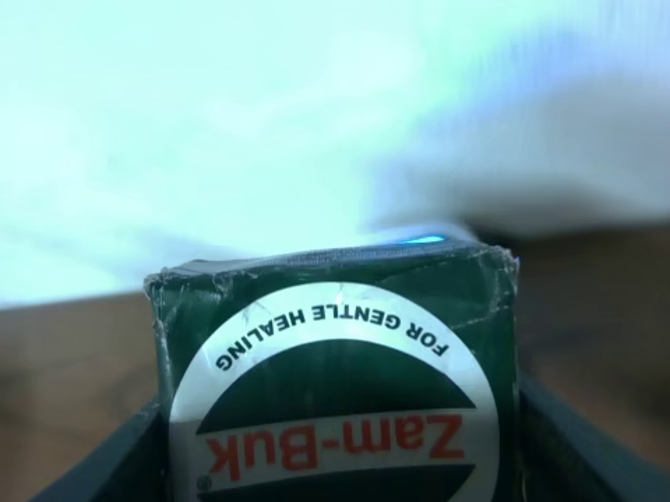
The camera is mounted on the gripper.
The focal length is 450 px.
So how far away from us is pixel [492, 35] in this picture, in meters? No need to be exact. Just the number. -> 0.18
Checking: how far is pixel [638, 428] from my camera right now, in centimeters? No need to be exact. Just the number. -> 23
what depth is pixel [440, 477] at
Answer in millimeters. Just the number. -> 67
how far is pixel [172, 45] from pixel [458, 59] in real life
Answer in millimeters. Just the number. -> 124
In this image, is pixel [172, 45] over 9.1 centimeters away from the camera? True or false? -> true
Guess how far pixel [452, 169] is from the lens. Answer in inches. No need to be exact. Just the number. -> 10
